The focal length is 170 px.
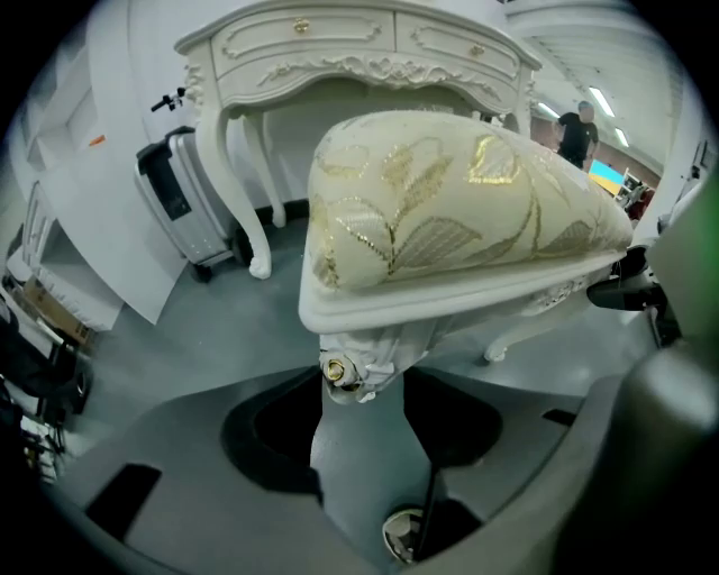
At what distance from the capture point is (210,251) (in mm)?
496

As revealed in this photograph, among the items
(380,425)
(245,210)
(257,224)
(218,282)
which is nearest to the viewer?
(380,425)

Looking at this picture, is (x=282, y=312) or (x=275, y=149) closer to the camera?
(x=282, y=312)

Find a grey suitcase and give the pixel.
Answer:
(184, 209)

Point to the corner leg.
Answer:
[354, 375]

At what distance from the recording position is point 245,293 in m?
0.55

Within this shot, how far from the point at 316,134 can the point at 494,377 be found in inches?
43.35

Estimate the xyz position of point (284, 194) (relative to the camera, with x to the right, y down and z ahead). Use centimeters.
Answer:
(-39.9, -46.9, 76.2)

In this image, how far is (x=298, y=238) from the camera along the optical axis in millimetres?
730

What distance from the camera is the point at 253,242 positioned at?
494mm

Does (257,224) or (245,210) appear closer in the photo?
(245,210)

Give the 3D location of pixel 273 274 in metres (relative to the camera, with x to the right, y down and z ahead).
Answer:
(-0.338, -0.044, 0.598)

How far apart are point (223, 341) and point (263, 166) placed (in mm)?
695

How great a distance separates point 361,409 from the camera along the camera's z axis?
34.3 centimetres

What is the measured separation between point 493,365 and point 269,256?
0.80 meters

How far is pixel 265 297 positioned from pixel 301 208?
532 mm

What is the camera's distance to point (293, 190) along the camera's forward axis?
2.471 feet

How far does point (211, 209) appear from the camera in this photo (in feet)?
1.37

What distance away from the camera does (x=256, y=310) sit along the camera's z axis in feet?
1.66

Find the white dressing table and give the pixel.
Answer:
(338, 55)
